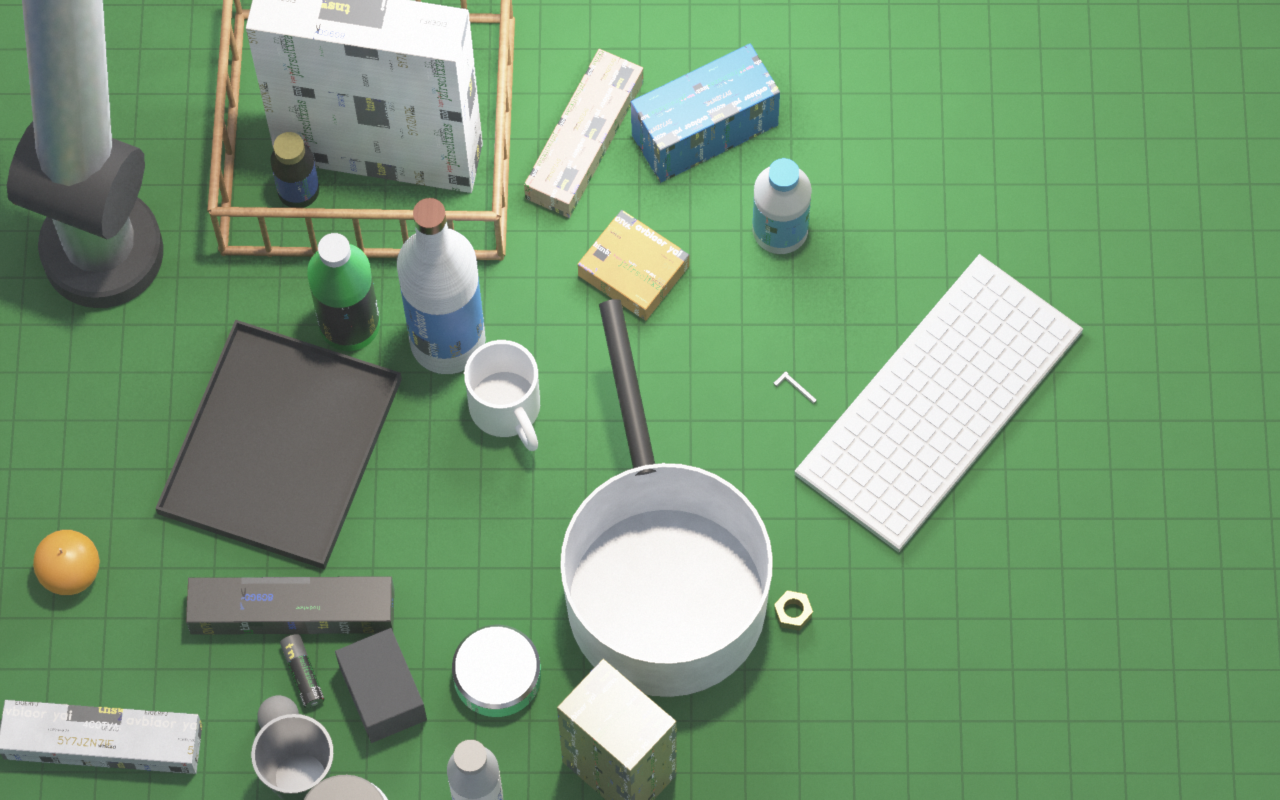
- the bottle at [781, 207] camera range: 3.63 m.
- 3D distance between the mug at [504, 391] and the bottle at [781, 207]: 0.33 m.
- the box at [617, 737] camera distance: 3.35 m.
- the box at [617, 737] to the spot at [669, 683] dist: 0.17 m.
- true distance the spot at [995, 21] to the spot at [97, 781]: 1.21 m.
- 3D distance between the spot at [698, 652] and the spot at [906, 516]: 0.25 m.
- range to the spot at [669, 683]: 3.51 m.
